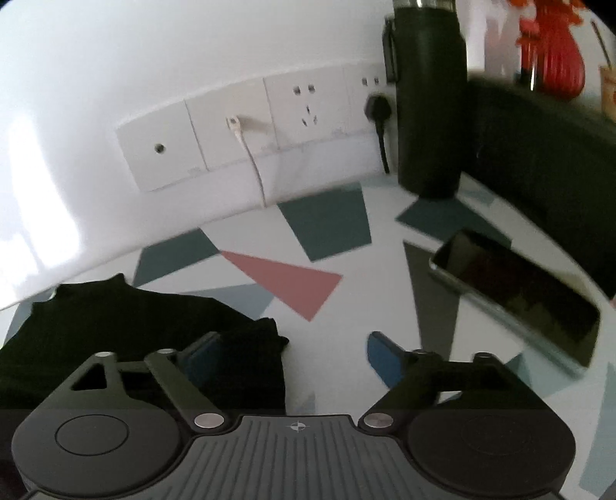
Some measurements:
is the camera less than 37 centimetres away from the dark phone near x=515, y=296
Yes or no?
Yes.

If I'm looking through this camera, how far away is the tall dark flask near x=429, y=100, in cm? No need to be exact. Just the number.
23

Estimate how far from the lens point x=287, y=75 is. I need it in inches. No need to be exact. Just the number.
10

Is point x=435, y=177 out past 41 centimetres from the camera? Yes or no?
No.

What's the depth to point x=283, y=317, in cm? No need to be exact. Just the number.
22

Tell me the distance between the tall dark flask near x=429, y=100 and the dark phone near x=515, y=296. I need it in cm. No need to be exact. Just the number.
21

